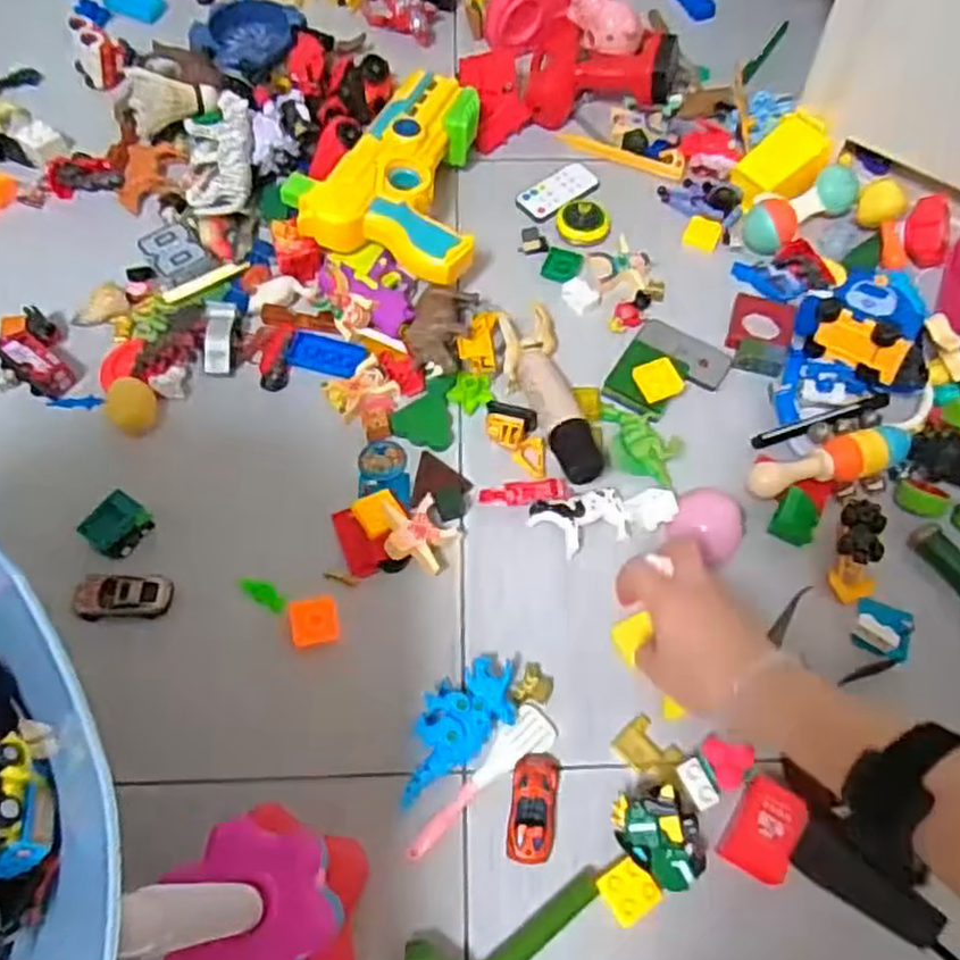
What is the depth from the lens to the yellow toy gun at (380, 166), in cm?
73.7
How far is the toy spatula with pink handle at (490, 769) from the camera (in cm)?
53.4
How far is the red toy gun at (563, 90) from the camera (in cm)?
80.8
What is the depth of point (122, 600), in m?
0.567
